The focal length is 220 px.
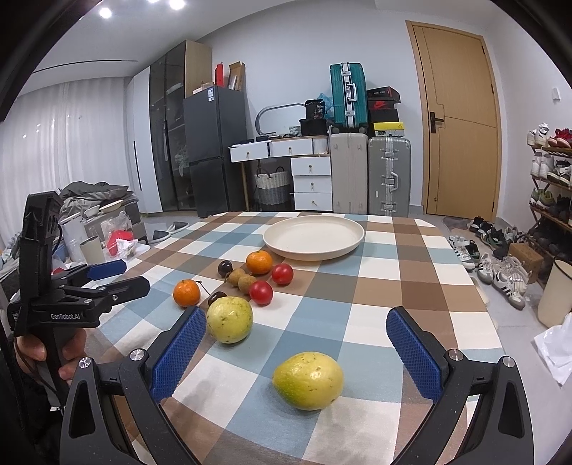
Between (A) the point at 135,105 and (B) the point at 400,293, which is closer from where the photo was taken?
(B) the point at 400,293

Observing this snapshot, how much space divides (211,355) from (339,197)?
1734 mm

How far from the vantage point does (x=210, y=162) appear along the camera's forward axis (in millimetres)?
2031

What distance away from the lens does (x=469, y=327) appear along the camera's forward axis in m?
0.185

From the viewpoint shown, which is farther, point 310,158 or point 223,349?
point 310,158

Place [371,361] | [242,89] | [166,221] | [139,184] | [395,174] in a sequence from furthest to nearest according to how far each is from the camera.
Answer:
[139,184] → [166,221] → [242,89] → [395,174] → [371,361]

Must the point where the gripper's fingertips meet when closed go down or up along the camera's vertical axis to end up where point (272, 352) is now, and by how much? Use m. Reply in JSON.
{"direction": "down", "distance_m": 0.069}

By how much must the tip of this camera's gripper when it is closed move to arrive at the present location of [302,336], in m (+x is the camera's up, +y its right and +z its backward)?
(-0.058, 0.006, -0.091)

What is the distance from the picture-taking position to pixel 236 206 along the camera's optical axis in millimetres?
2260

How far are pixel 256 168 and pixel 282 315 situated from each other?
2248mm

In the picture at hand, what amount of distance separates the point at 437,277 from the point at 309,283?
0.657ft

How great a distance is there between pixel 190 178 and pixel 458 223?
297.5cm

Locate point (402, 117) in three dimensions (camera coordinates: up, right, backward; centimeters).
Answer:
(125.5, 101.8, -166.5)

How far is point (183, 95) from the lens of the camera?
1.844 metres

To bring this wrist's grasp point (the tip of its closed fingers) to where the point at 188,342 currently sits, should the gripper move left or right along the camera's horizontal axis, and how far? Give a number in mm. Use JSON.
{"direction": "left", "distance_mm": 50}

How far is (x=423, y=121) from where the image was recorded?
1593 millimetres

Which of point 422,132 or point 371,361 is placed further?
point 422,132

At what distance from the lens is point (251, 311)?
219 millimetres

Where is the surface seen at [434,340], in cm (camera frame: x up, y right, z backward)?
(-3.8, 5.7, -7.1)

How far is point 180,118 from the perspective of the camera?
200.7 centimetres

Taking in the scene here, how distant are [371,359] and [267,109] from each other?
8.089 ft

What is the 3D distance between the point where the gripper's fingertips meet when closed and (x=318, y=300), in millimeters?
152

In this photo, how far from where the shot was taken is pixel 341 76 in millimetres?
1339

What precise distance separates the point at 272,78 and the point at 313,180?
4.415ft

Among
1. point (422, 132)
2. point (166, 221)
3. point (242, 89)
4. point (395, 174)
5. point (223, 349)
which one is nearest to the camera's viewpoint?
point (223, 349)

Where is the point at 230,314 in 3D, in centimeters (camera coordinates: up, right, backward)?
(-6.4, -6.3, -19.7)

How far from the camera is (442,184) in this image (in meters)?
1.790
